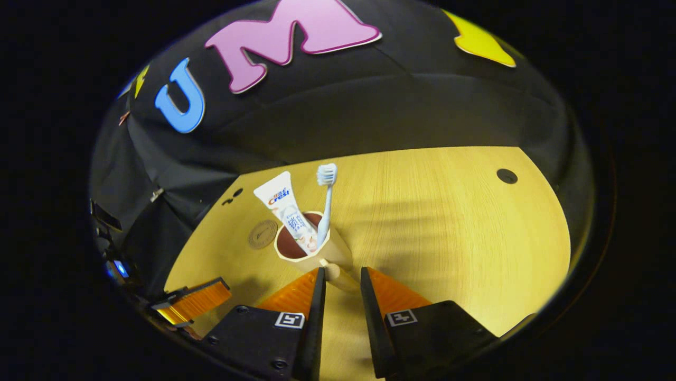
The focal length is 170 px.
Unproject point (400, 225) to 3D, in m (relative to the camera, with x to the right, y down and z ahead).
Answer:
(0.100, 0.055, 0.258)

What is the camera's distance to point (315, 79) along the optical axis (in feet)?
0.900

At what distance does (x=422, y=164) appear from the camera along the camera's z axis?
345 millimetres

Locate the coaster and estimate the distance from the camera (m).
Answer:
(263,234), 0.366 m

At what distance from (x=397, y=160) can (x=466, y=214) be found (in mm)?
224

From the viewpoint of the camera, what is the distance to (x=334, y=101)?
319 mm

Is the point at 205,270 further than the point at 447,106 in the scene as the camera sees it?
Yes

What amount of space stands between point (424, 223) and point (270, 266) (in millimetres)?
292

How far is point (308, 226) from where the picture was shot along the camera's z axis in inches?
7.80

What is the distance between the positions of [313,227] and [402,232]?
0.138 m

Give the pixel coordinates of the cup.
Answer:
[338,248]

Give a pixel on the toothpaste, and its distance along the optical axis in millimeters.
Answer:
(288, 211), 191 millimeters

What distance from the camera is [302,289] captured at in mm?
102

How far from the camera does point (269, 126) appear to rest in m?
0.408

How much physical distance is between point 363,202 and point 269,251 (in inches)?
8.94

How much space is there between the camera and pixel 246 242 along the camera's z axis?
1.204 ft

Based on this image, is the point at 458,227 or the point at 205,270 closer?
the point at 458,227

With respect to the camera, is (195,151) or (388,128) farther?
(195,151)

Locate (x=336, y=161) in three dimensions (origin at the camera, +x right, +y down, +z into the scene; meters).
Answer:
(-0.004, -0.109, 0.480)

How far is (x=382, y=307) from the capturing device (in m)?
0.077
